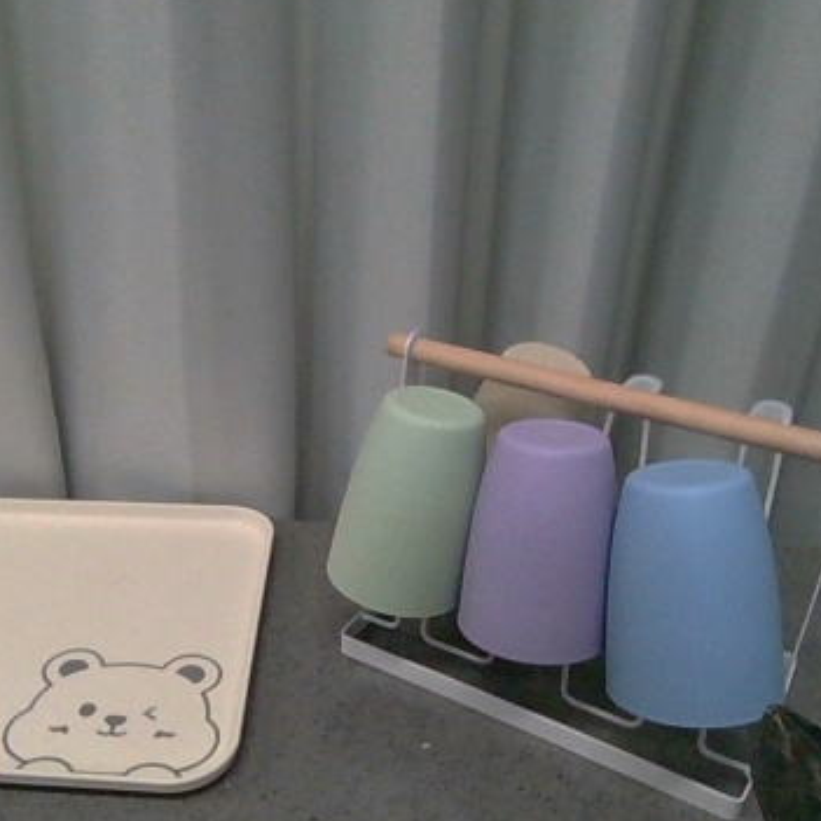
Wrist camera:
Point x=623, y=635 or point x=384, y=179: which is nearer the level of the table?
point x=623, y=635
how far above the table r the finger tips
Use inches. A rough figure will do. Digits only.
11
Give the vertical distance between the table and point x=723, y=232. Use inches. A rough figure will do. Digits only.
8
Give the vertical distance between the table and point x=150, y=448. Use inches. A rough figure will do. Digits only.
2
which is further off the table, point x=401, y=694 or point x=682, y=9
point x=682, y=9
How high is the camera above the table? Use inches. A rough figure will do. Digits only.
14
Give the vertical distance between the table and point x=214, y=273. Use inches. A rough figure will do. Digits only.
7
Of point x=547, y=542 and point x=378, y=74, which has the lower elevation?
point x=547, y=542
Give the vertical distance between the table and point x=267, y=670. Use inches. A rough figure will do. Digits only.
0
